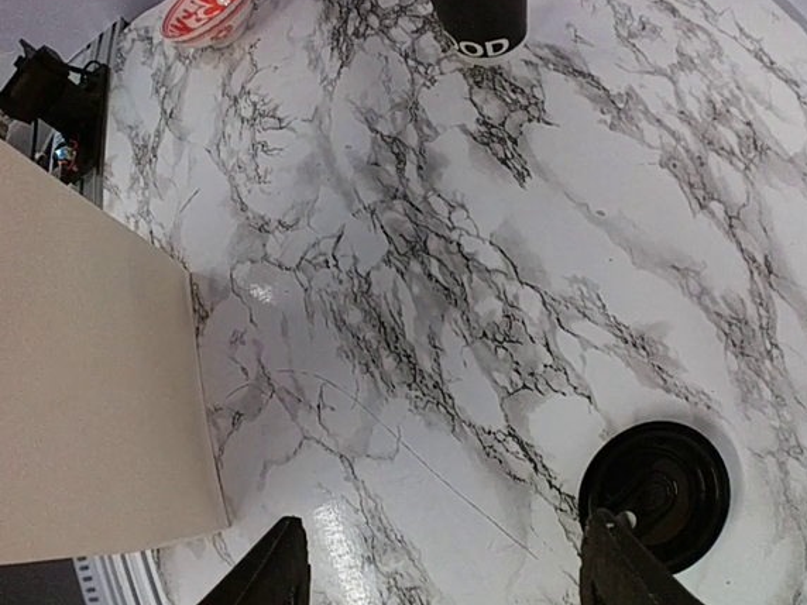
Q1. How far forward, along the gripper's axis, is the black round lid near (659, 470) from the tips of the jaws? Measure in meters. A rough figure will do.
A1. ~0.12 m

Q2. My fingers vs the black round lid near (659, 470): how far apart, left to right? Measure in meters. A rough figure will do.
A2. right 0.13 m

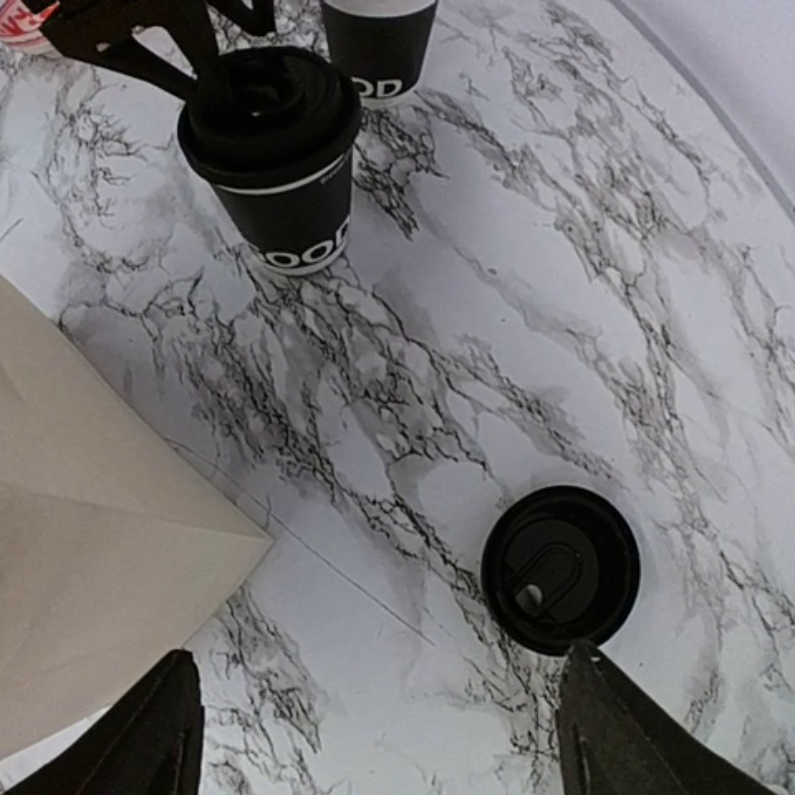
Q3. How far forward, along the gripper's axis, is the black round lid near (560, 562) from the tips of the jaws? Measure in meters. A rough figure will do.
A3. ~0.16 m

Q4. My fingers vs the black round lid near (560, 562): how far apart, left to right? Measure in meters. A rough figure will do.
A4. right 0.10 m

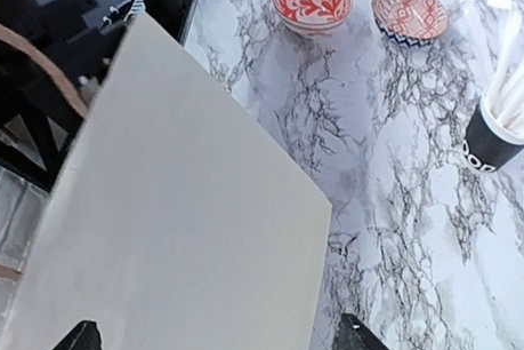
Q5. How far forward, along the gripper's axis, is the cream paper bag near (160, 182) from the tips of the jaws? Measure in meters. A rough figure will do.
A5. ~0.09 m

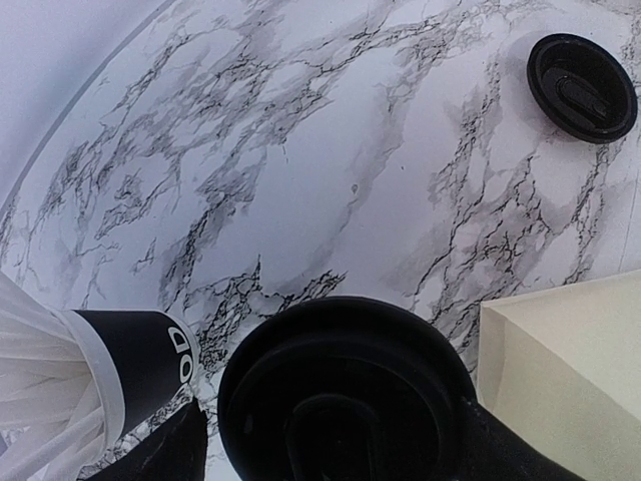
Q6. How far forward, along the gripper's axis, is the black round lid near (579, 85) from the tips of the jaws? Measure in meters. A rough figure will do.
A6. ~0.15 m

